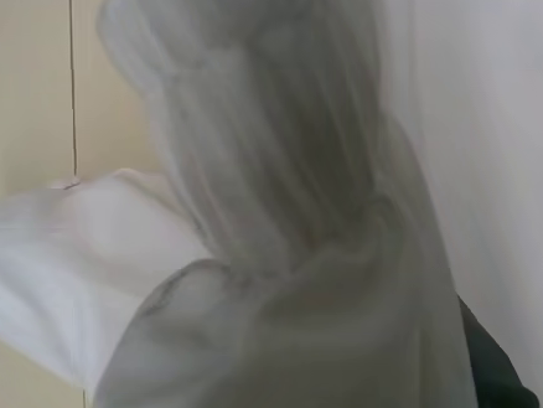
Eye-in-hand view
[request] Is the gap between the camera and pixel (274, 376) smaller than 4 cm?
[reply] No
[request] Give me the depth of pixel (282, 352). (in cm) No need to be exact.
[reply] I'd say 7 cm.
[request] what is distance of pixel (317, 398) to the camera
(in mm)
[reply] Around 62 mm.
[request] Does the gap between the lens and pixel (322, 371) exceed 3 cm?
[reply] Yes
